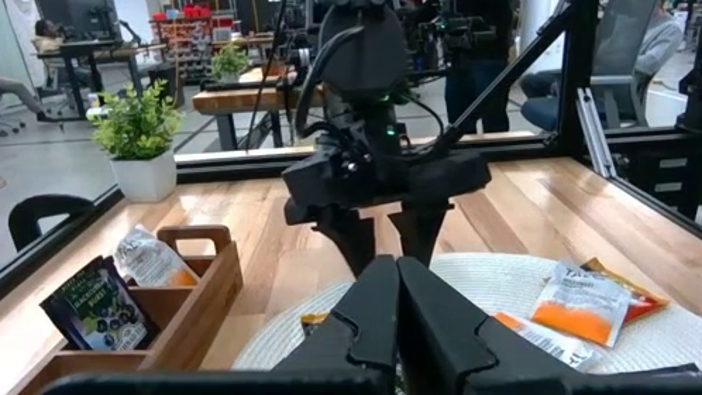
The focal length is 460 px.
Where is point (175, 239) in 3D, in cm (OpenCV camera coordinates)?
(-16.8, 4.0, 44.1)

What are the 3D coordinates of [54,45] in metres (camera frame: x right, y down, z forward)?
(-2.674, -1.367, 4.152)

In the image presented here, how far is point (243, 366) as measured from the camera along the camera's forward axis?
1.172 feet

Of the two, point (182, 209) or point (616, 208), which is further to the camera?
point (182, 209)

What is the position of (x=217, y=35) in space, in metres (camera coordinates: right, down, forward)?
(-1.160, -1.408, 4.008)

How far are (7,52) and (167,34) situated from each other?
1402mm

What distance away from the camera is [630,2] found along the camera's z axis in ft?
4.996

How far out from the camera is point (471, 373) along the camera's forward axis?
5.8cm

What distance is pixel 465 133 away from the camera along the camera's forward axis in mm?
747

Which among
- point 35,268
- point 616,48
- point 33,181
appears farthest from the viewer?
point 33,181

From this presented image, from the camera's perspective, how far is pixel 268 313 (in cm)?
42.2

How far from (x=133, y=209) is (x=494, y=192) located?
0.528 meters

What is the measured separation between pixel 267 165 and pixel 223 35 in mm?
3641

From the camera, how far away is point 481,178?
351 mm

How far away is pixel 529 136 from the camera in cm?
80.0

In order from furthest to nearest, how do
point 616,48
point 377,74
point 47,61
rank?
point 47,61 → point 616,48 → point 377,74

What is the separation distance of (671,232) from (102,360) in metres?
0.567

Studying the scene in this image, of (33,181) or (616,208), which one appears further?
(33,181)

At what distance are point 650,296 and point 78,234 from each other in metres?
0.658

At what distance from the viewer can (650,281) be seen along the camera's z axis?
41.6 cm

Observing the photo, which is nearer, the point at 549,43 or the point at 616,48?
the point at 549,43

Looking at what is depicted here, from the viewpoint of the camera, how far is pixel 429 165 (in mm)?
349

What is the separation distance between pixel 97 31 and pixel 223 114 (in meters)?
3.412
